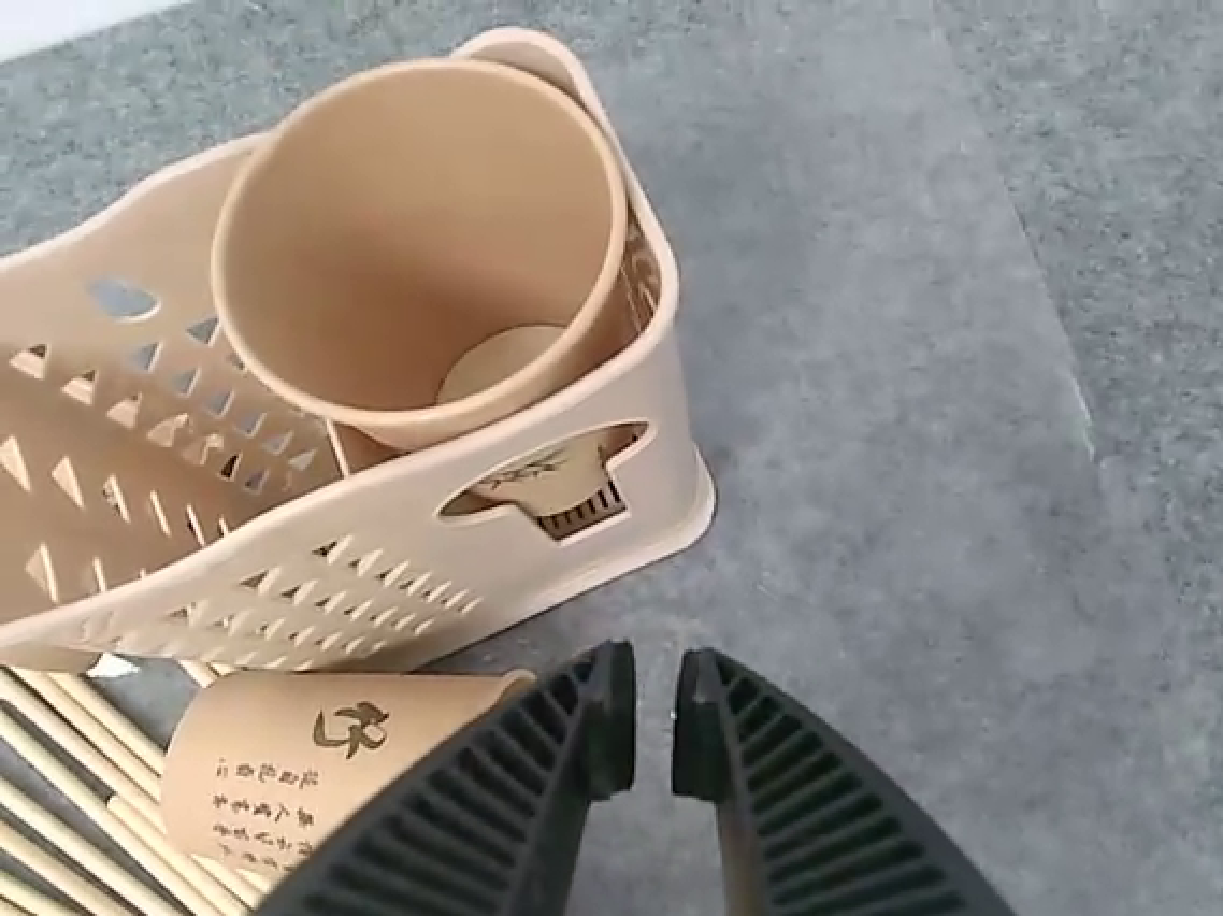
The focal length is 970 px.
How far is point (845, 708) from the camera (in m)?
0.309
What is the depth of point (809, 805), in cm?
10.1
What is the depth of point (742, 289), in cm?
34.9
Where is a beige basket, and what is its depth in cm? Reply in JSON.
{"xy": [194, 521], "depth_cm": 26.9}
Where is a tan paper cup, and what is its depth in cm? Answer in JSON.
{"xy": [418, 252], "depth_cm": 21.6}
